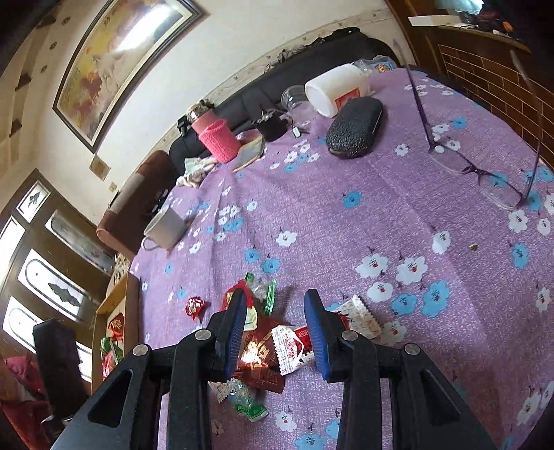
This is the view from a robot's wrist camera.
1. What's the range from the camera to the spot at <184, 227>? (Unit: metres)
0.431 metres or so.
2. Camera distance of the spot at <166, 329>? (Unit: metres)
Its depth is about 0.278 metres.
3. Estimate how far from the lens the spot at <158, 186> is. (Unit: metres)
1.568 metres or so.
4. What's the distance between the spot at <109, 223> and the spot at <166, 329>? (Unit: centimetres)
131.9 centimetres or so.
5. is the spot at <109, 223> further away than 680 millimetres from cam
Yes
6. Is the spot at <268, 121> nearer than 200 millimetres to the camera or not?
No
